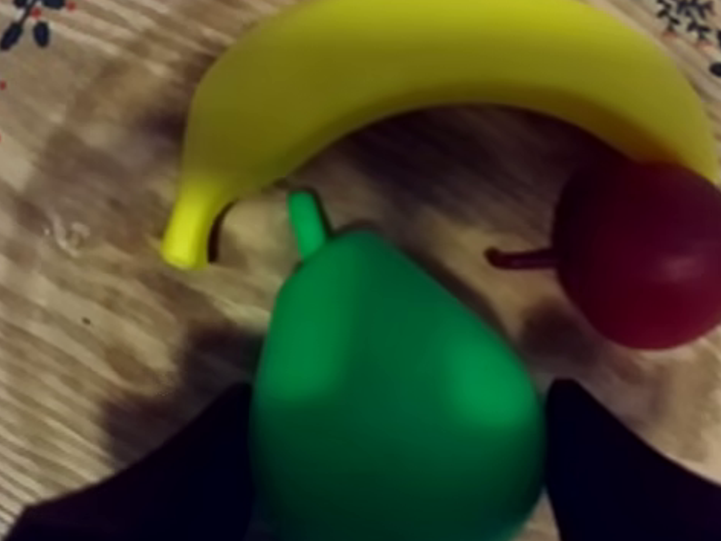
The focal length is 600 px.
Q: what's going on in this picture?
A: some toy-looking fruit sits on a wood-patterned surface, with dark gripper fingers on either side of one piece.
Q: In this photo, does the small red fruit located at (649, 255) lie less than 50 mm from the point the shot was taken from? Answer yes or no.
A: no
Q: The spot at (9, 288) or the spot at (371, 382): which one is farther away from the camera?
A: spot at (9, 288)
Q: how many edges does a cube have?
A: a cube has 12 edges.
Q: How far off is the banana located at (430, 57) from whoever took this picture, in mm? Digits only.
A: 121
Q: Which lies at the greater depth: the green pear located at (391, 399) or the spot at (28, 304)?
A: spot at (28, 304)
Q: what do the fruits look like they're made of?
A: probably plastic
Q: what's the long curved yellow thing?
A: it's a banana, most likely a toy one.
